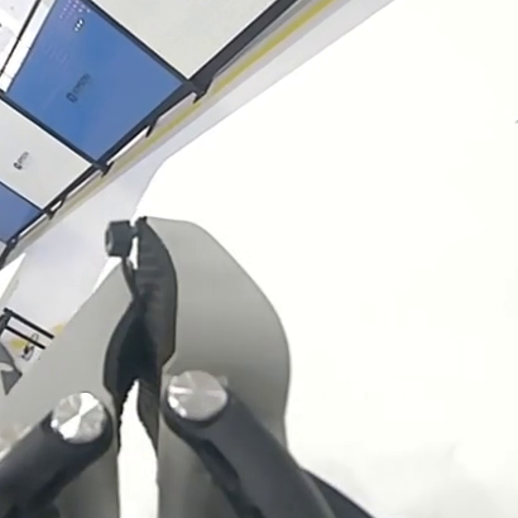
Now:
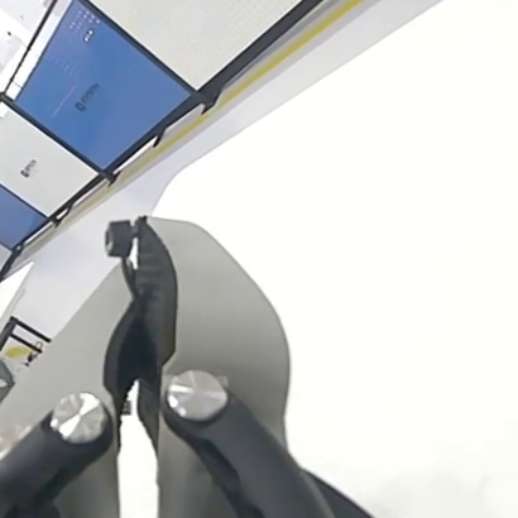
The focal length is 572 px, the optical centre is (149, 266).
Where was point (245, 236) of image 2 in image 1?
[230, 220]
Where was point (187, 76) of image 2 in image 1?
[178, 64]
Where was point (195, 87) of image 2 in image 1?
[186, 76]
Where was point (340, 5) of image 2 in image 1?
out of view
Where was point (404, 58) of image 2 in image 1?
[384, 39]
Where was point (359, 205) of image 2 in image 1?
[339, 186]
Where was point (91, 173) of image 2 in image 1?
[84, 164]
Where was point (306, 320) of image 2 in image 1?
[287, 300]
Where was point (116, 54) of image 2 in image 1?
[107, 44]
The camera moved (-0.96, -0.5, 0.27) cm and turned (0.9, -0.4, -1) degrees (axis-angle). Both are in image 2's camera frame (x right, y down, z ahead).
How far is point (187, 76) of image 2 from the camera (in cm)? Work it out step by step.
Same point in image 1: (178, 64)
Lens distortion: small
Corrected for the turn = (178, 64) rotated by (-0.9, 0.4, 1) degrees = (185, 75)
Disparity in x = 185 - 187 = -2 px, too small to triangulate
Depth by eye ~ 335.2 cm
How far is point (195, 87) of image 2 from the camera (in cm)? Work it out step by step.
Same point in image 1: (186, 76)
Lens distortion: small
Corrected for the turn = (186, 76) rotated by (-0.9, 0.4, 1) degrees = (193, 87)
Disparity in x = 193 - 195 = -2 px, too small to triangulate
Depth by eye ~ 341.6 cm
